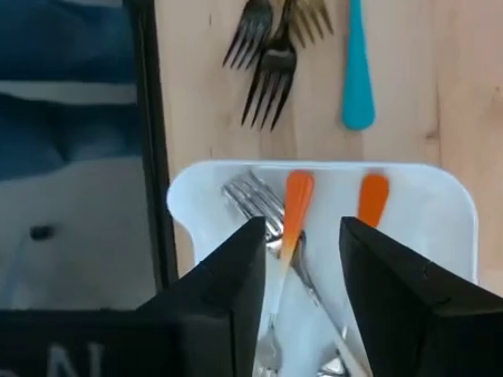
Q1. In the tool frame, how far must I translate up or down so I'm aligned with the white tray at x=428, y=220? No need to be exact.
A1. 5 centimetres down.

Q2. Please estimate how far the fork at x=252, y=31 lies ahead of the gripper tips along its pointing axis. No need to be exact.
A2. Approximately 16 centimetres.

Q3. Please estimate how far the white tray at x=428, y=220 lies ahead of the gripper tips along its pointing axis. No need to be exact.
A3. Approximately 10 centimetres.

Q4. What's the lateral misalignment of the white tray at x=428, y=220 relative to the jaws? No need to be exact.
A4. 8 centimetres right.

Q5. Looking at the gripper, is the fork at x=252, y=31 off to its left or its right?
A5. Left.

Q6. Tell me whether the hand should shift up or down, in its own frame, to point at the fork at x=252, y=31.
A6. Up.

